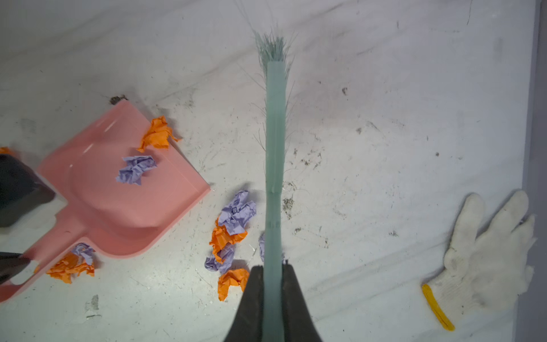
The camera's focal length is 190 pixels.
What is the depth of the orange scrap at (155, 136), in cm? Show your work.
True span ~ 4.9 cm
Edge pixels: (137, 149), (169, 127)
Span in pixels = sqrt((169 - 137)**2 + (149 - 127)**2) = 39 px
Depth = focal length * true span / span in pixels = 190 * 4.9 / 39 = 23.9 cm
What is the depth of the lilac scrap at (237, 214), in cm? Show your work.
True span ~ 4.4 cm
Edge pixels: (226, 229), (249, 201)
Span in pixels = sqrt((249 - 226)**2 + (229 - 201)**2) = 36 px
Depth = focal length * true span / span in pixels = 190 * 4.4 / 36 = 23.2 cm
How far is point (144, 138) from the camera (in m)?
0.241
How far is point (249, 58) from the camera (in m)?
0.265
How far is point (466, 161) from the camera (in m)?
0.280
